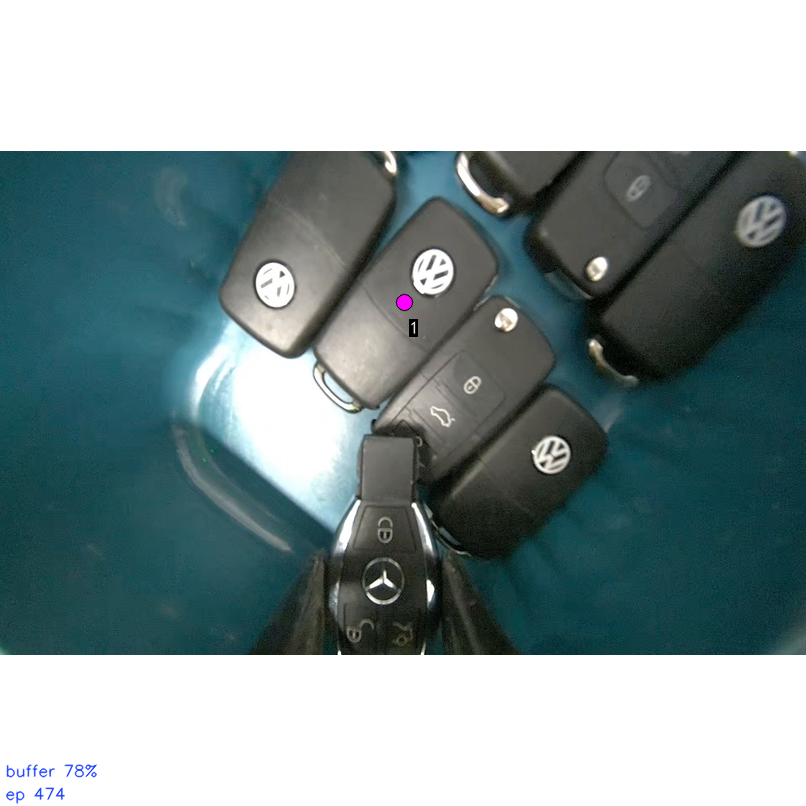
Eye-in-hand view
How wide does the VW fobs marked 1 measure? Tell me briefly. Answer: The breadth of the VW fobs marked 1 is about 3.1 centimetres.
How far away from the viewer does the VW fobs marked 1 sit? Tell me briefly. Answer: Measured from the camera, the VW fobs marked 1 is 8.7 centimetres away.
